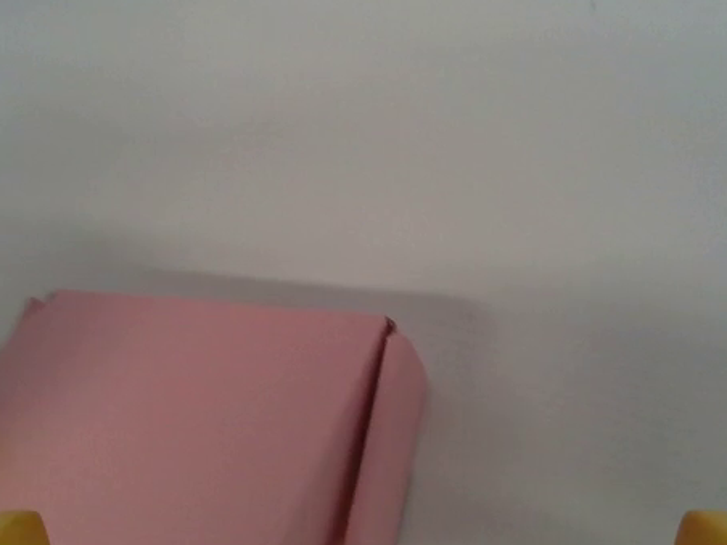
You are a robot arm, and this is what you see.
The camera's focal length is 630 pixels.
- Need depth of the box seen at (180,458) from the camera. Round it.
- approximately 17 centimetres
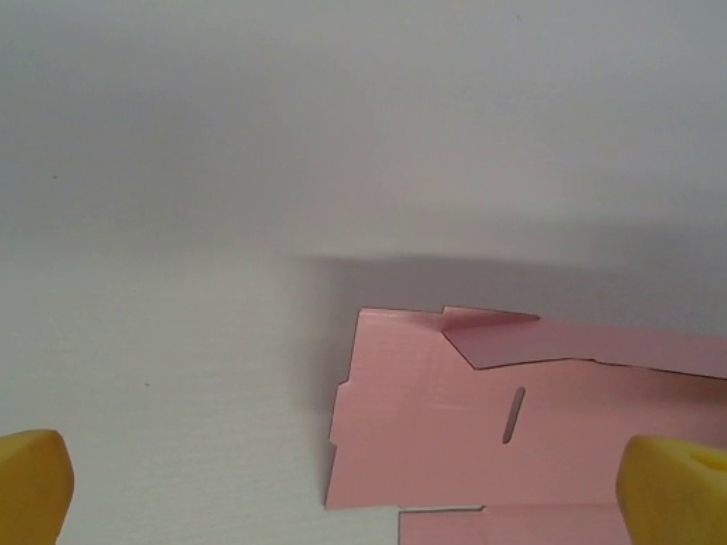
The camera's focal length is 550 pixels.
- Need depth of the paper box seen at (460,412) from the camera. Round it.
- approximately 25 centimetres
